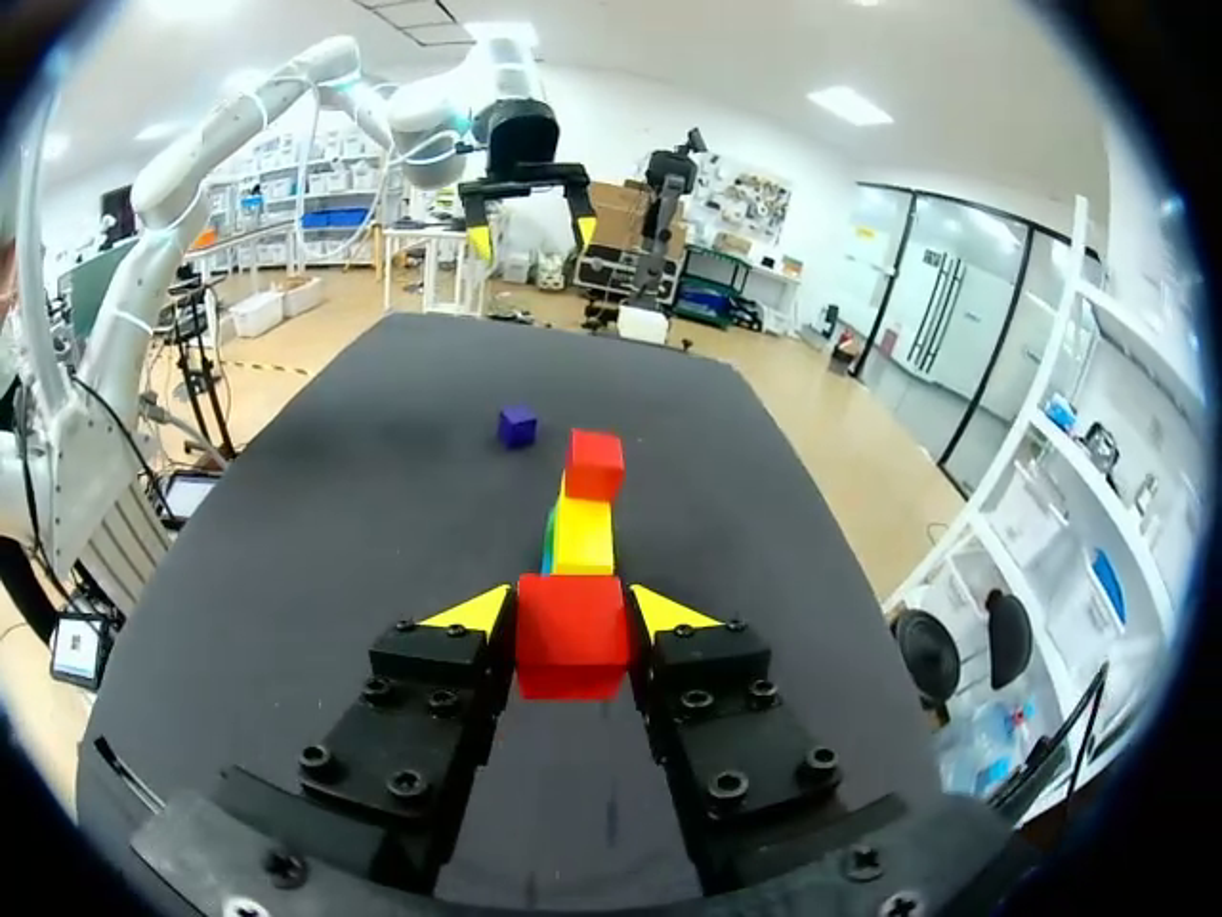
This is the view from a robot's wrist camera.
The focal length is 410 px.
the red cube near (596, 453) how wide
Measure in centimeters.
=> Close to 3.1 cm.
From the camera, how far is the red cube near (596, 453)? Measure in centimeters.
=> The red cube near (596, 453) sits about 23.6 cm away.
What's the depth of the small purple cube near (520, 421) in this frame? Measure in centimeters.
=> Somewhere near 41.0 cm.
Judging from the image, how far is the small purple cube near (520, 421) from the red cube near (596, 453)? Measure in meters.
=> About 0.191 m, straight-line.
